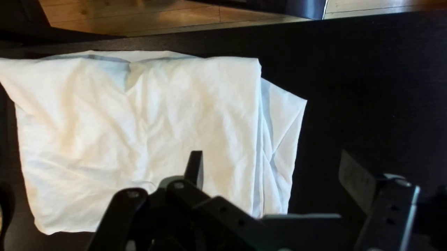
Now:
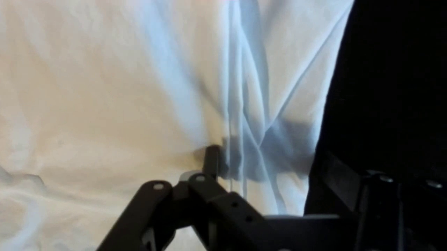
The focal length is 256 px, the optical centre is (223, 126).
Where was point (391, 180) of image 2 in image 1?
on the gripper
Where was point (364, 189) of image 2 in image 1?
on the gripper
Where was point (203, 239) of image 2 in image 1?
on the gripper
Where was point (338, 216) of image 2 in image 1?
on the gripper
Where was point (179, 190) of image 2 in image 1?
on the gripper
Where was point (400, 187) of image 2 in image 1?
on the gripper
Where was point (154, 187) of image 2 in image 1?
on the gripper
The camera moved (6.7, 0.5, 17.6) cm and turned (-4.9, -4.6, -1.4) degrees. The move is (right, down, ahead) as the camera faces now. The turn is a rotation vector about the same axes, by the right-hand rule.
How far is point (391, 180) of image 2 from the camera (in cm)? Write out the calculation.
In image 1: it moves with the camera, so can't triangulate
Depth by eye: about 11.9 cm
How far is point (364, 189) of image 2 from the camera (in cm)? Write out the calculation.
In image 1: it moves with the camera, so can't triangulate
Depth by eye: about 10.9 cm
